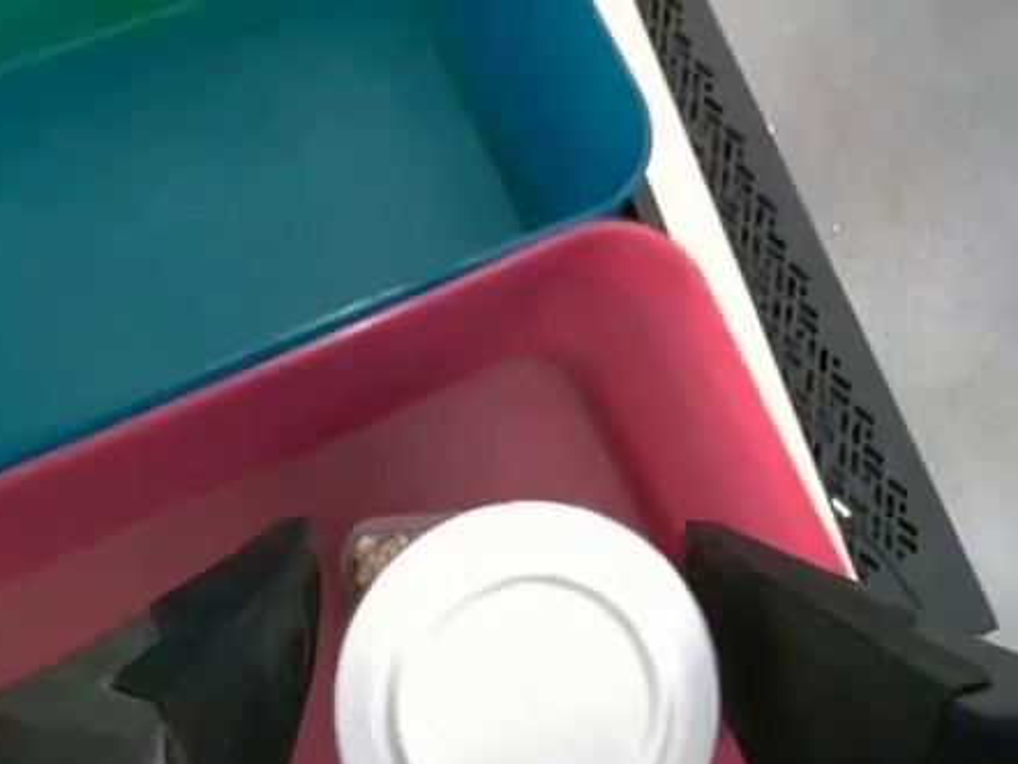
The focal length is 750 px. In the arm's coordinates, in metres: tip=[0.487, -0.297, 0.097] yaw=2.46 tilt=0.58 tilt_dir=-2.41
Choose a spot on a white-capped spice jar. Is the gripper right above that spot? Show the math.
White-capped spice jar: at (525, 672)
Spot straight below the gripper: (510, 546)
Gap right in the image ≈ -0.003 m
Gap up in the image ≈ -0.015 m
Image right, in the arm's axes = (cos(yaw), sin(yaw)) = (cos(2.46), sin(2.46)) = (-0.777, 0.630)
Image up, in the arm's axes = (-sin(yaw), cos(yaw)) = (-0.630, -0.777)
Move = gap right × image right + gap up × image up = -0.003 × (-0.777, 0.630) + (-0.015) × (-0.630, -0.777) = (0.012, 0.010) m
New position = tip + move = (0.487, -0.297) + (0.012, 0.010) = (0.499, -0.287) m
Length of the move = √(0.012² + 0.010²) = 0.016 m
Lined up (within 0.02 m)? 0.016 < 0.02, so yes
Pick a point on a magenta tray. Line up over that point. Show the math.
Magenta tray: at (451, 428)
Spot straight below the gripper: (510, 546)
Gap right in the image ≈ 0.001 m
Gap up in the image ≈ 0.033 m
Image right, in the arm's axes = (cos(yaw), sin(yaw)) = (cos(2.46), sin(2.46)) = (-0.777, 0.630)
Image up, in the arm's axes = (-sin(yaw), cos(yaw)) = (-0.630, -0.777)
Move = gap right × image right + gap up × image up = 0.001 × (-0.777, 0.630) + 0.033 × (-0.630, -0.777) = (-0.022, -0.025) m
New position = tip + move = (0.487, -0.297) + (-0.022, -0.025) = (0.465, -0.322) m
Length of the move = √((-0.022)² + (-0.025)²) = 0.033 m
Lined up already (within 0.02 m)? 0.033 ≥ 0.02, so no
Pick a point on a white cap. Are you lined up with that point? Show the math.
White cap: at (384, 695)
Spot straight below the gripper: (510, 546)
Gap right in the image ≈ -0.019 m
Gap up in the image ≈ -0.018 m
Image right, in the arm's axes = (cos(yaw), sin(yaw)) = (cos(2.46), sin(2.46)) = (-0.777, 0.630)
Image up, in the arm's axes = (-sin(yaw), cos(yaw)) = (-0.630, -0.777)
Move = gap right × image right + gap up × image up = -0.019 × (-0.777, 0.630) + (-0.018) × (-0.630, -0.777) = (0.026, 0.002) m
New position = tip + move = (0.487, -0.297) + (0.026, 0.002) = (0.513, -0.295) m
Length of the move = √(0.026² + 0.002²) = 0.026 m
Lined up (within 0.02 m)? 0.026 ≥ 0.02, so no
